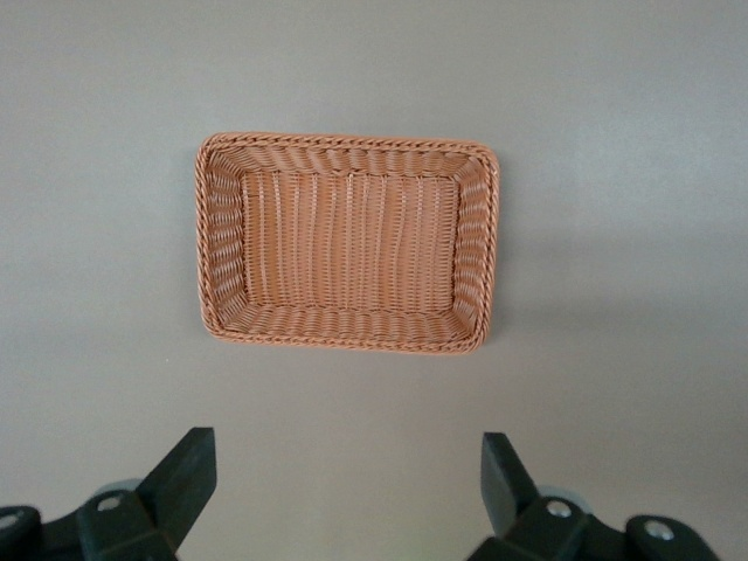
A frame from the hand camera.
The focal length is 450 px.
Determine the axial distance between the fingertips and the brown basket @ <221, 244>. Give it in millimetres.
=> Approx. 399 mm
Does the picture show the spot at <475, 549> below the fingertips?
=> Yes
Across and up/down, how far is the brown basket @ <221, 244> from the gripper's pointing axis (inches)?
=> Left 7.2 in, then up 3.1 in
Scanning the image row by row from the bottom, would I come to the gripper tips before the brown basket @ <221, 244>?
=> Yes
